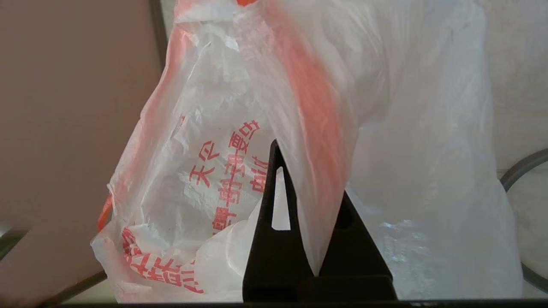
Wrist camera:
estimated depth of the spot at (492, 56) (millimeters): 406
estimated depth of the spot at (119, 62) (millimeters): 711
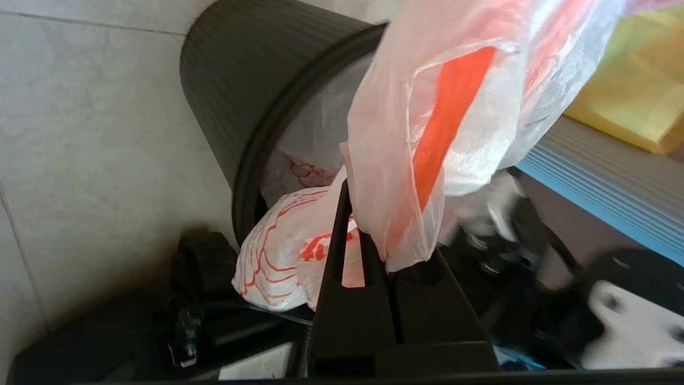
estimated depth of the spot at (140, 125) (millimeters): 413
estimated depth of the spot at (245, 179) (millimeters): 210
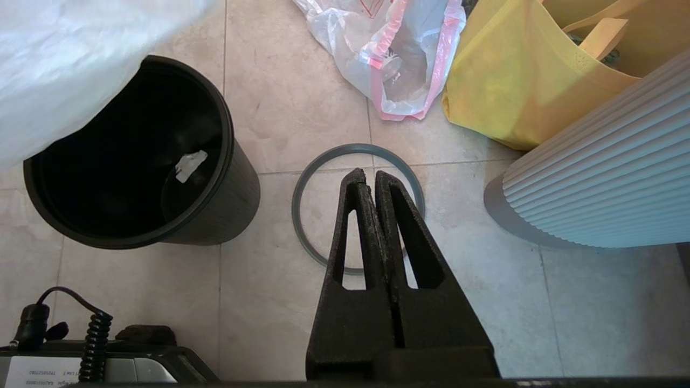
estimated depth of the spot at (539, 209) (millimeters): 541
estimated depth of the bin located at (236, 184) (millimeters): 496
